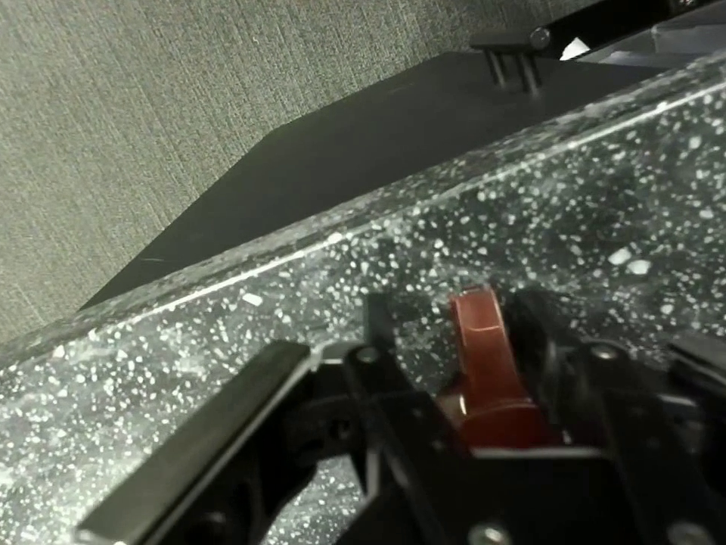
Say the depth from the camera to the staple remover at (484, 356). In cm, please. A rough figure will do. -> About 15 cm.
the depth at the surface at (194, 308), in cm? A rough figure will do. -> Close to 19 cm.
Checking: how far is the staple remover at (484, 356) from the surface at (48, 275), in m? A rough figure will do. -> About 1.15 m apart.
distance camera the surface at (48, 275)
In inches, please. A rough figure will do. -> 43 in.
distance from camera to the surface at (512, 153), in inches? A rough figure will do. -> Looks like 7 in.
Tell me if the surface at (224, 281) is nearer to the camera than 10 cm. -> nope
